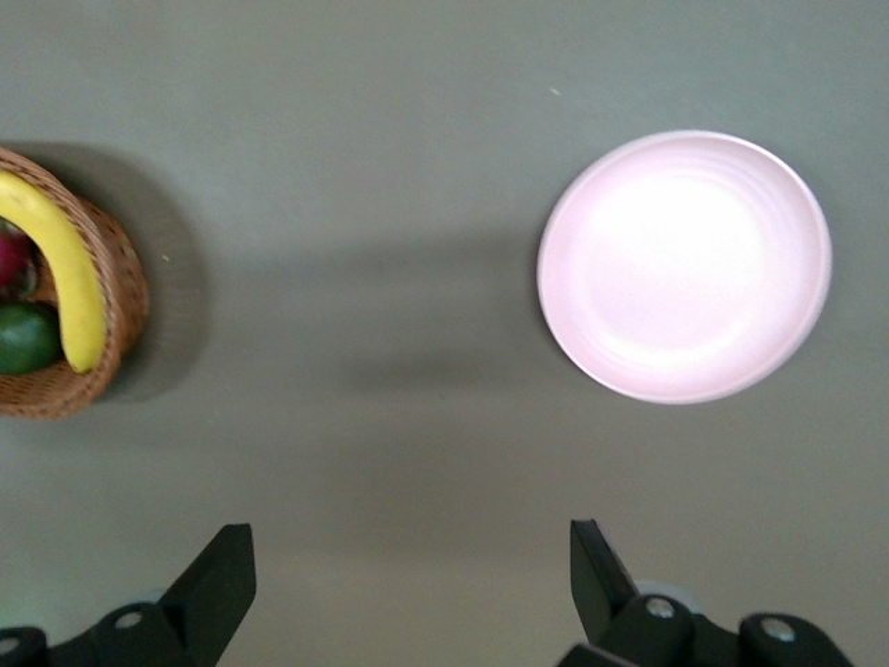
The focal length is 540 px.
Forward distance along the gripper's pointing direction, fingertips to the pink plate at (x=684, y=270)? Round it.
25 cm
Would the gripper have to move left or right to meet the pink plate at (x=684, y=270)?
right
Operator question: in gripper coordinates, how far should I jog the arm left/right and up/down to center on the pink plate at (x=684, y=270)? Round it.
19 cm right, then 8 cm up
